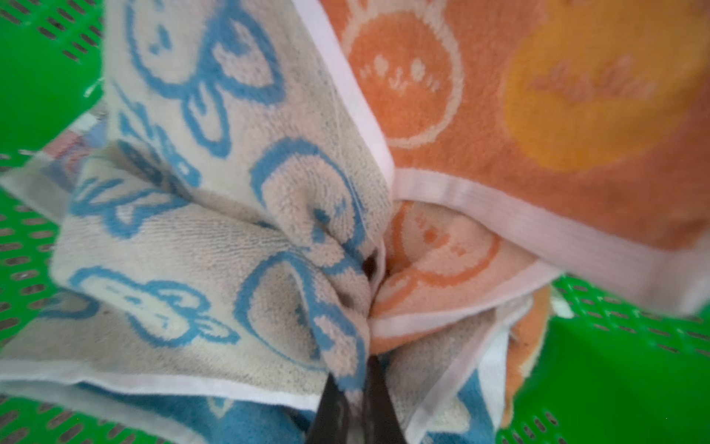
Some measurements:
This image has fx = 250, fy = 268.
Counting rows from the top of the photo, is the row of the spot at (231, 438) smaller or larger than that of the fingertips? The row number is larger for the spot at (231, 438).
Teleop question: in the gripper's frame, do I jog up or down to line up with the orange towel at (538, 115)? Move up.
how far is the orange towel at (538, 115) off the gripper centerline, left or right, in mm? Estimate: 48mm right.
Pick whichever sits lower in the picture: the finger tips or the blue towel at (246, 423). The blue towel at (246, 423) is lower in the picture.
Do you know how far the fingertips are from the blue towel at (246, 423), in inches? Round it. That's about 2in.
